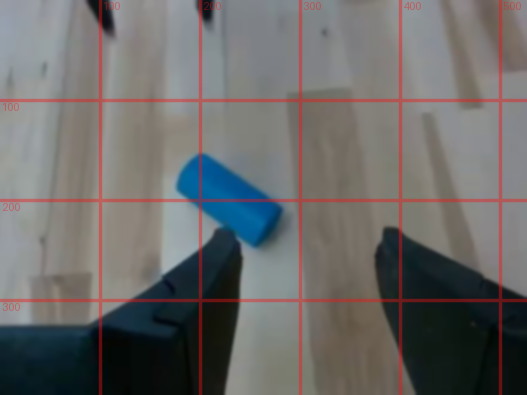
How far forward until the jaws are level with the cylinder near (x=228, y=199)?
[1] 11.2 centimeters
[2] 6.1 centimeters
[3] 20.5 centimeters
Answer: 1
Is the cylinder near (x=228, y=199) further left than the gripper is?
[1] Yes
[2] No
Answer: 1
